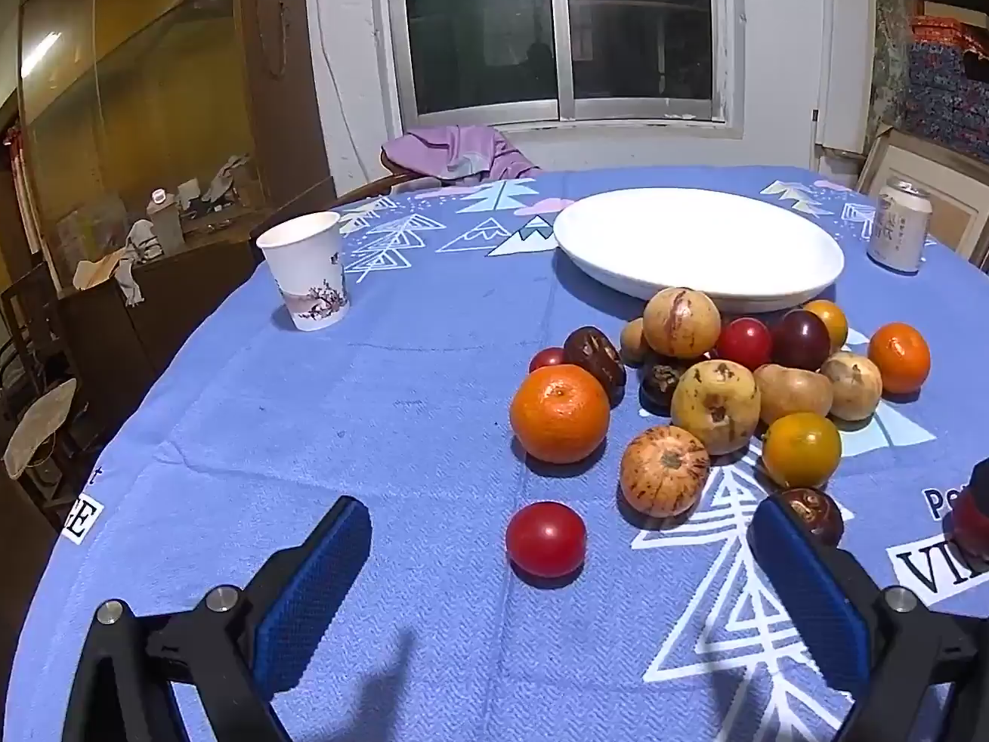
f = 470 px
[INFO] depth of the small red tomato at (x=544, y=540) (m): 0.163
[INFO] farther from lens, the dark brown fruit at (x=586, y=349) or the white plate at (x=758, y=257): white plate
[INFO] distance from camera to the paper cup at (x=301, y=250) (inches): 12.0
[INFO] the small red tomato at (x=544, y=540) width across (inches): 1.2
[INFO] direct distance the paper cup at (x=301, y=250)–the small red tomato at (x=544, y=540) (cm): 28.3
